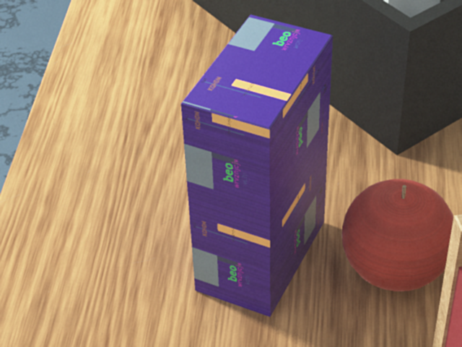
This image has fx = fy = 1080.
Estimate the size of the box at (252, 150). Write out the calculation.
True span ≈ 19.9 cm
Endpoints: (245, 308), (259, 16)
Span in pixels = √((259 - 245)² + (308 - 16)²) = 292 px
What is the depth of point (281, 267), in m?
0.729
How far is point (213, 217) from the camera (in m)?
0.697
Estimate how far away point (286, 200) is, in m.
0.696
